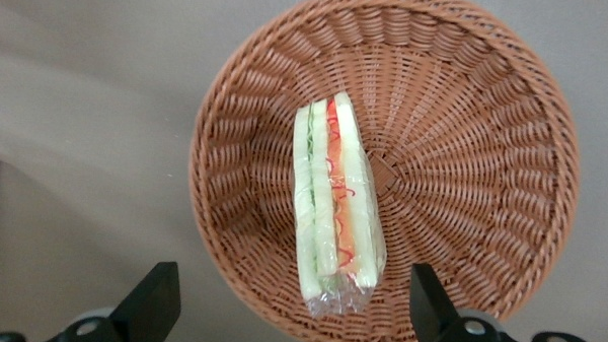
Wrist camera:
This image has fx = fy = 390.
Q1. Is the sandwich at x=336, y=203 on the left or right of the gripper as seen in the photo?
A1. Right

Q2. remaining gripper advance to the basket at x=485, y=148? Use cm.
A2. Around 16.6 centimeters

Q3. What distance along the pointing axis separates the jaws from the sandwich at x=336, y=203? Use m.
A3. Around 0.097 meters

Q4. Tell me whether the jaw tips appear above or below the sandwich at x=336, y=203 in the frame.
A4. Below

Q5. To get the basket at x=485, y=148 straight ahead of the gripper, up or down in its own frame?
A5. Up

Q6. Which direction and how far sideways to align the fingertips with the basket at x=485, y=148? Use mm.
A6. Right by 145 millimeters

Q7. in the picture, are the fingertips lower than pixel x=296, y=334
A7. No

